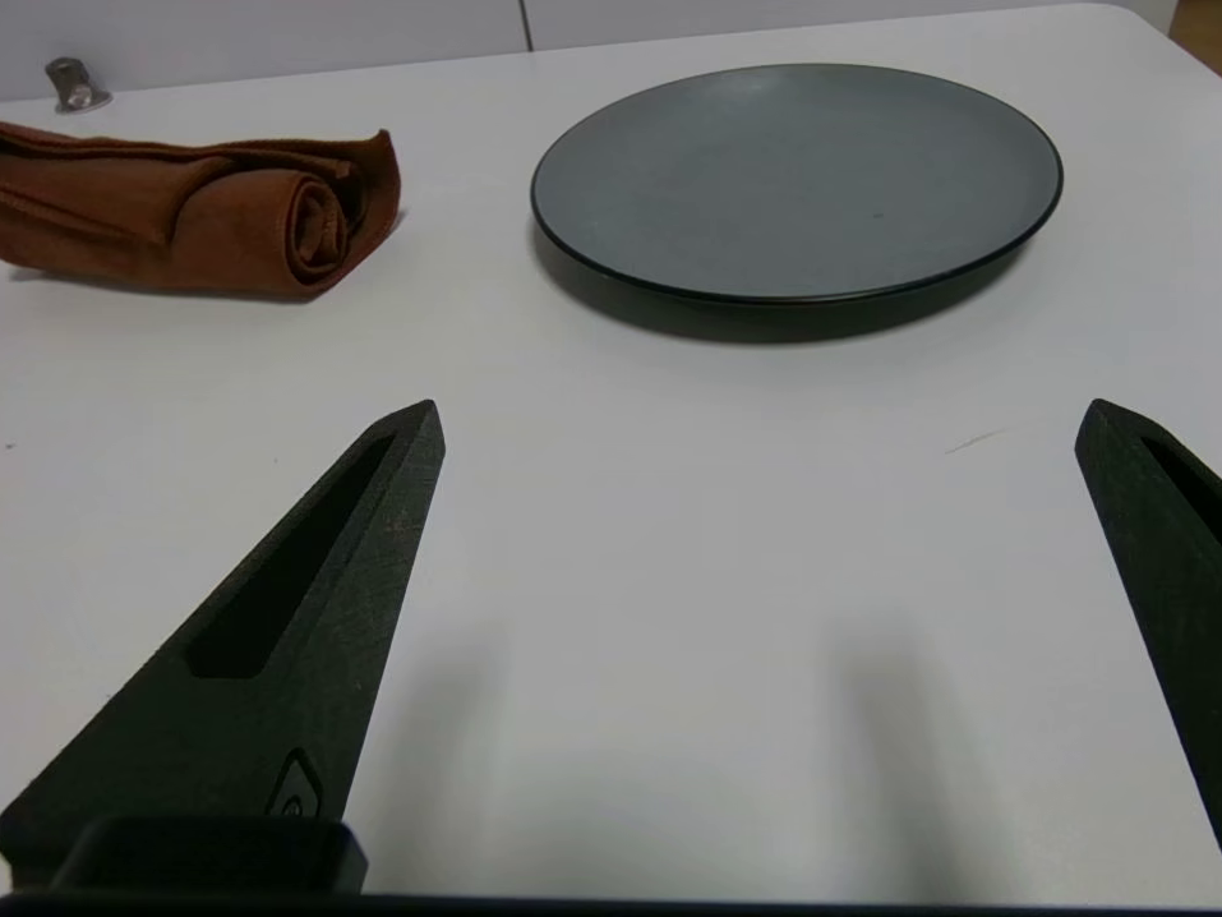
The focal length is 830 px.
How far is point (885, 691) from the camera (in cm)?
20.4
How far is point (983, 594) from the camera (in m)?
0.23
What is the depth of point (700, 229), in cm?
37.0
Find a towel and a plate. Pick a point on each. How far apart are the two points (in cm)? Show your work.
Towel: at (176, 206), depth ≈ 34.2 cm
Plate: at (798, 179), depth ≈ 39.6 cm
Gap across the image ≈ 26.6 cm
Depth gap = 39.6 − 34.2 = 5.4 cm
Distance = √(gap across the image² + depth gap²) = √(26.6² + 5.4²) = 27.1 cm
